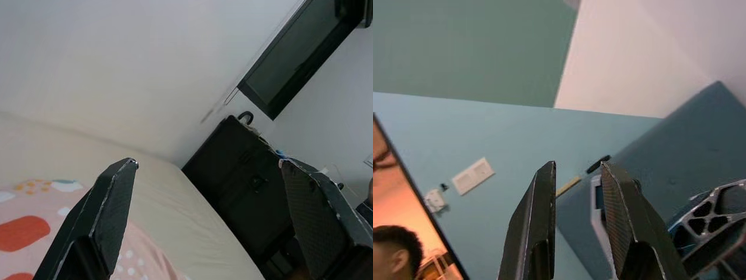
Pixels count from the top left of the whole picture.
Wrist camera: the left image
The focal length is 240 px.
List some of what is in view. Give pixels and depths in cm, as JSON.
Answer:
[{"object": "pillow", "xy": [20, 230], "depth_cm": 31.2}]

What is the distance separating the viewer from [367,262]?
62mm

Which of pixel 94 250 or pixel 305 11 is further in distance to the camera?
pixel 305 11

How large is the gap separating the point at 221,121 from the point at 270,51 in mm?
438

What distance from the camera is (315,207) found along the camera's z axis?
8.0 cm

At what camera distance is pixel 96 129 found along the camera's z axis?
0.909m

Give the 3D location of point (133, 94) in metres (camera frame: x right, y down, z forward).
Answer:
(-0.198, -0.169, 0.907)

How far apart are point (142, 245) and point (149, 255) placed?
0.021 metres

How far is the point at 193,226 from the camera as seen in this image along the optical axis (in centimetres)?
93.1

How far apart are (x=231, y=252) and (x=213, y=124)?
0.656m

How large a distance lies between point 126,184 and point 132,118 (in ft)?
2.973

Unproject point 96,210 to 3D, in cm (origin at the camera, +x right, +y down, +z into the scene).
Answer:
(-2.7, 2.1, 7.2)

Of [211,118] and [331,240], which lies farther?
[211,118]

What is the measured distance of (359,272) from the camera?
0.064 m

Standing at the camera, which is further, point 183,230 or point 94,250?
point 183,230

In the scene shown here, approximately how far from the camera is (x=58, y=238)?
0.216 ft

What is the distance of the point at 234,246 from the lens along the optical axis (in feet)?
3.342

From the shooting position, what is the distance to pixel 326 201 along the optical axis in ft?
0.242
